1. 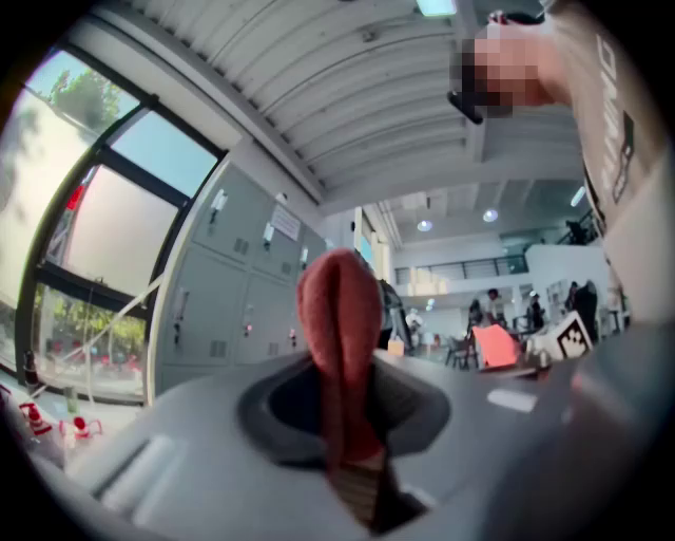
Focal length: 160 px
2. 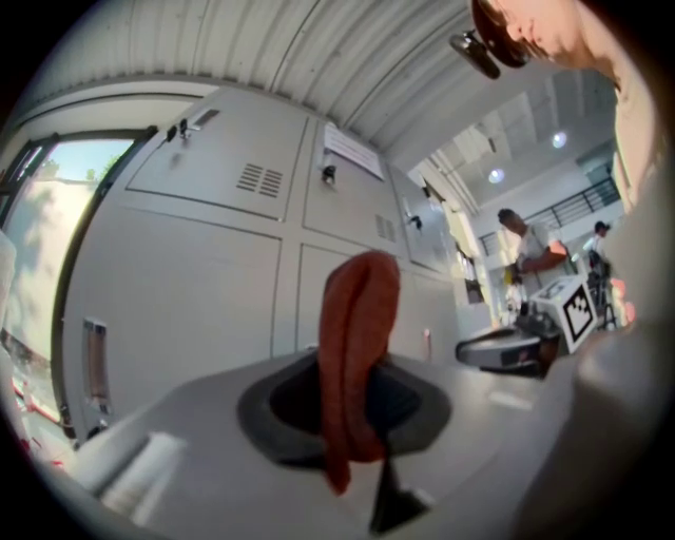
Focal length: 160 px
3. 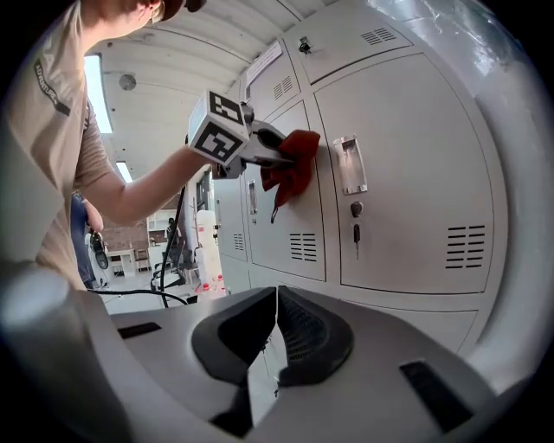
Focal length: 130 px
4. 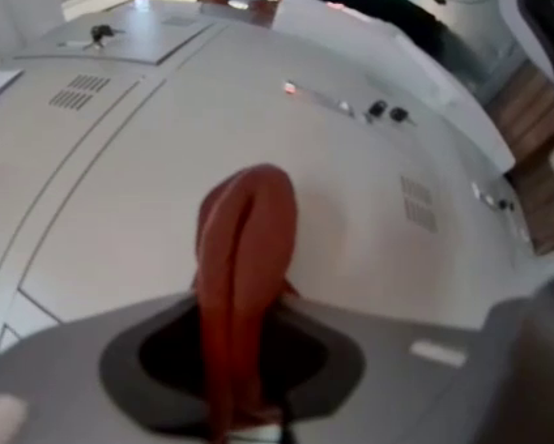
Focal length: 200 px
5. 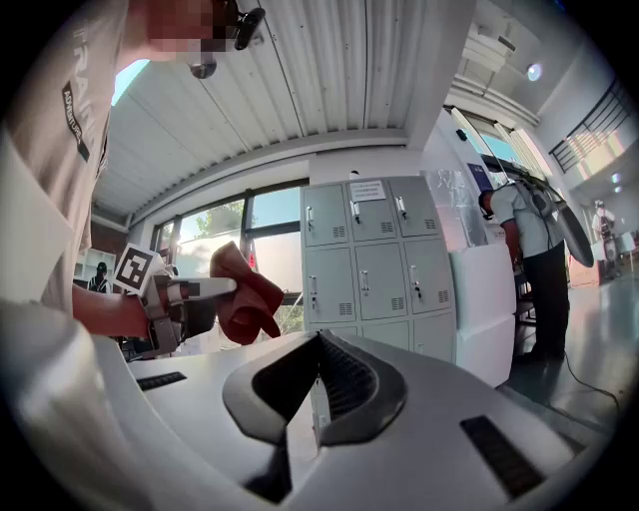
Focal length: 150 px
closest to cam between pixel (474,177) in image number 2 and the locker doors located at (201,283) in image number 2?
The locker doors located at (201,283) in image number 2.
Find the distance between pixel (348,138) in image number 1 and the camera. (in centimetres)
135.8 cm.
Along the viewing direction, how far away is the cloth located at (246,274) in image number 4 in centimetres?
8.5 cm.
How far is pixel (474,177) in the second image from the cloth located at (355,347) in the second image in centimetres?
642.7 cm.
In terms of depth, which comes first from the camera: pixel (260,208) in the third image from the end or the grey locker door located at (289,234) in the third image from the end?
The grey locker door located at (289,234) in the third image from the end.
